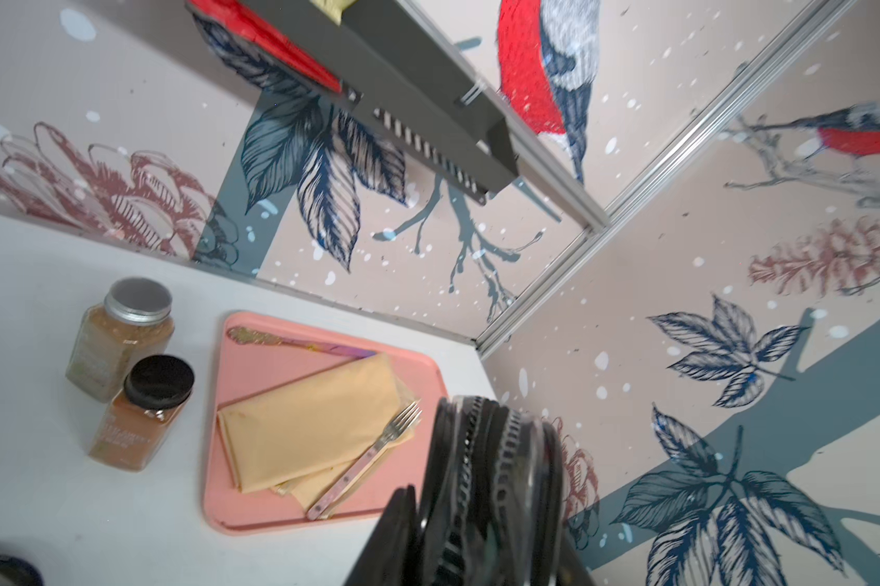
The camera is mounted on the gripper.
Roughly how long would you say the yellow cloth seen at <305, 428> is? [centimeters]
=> 27.6
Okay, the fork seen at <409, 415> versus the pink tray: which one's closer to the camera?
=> pink tray
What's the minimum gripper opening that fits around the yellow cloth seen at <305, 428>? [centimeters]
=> 12.8
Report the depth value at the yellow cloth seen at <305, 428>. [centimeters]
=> 44.1
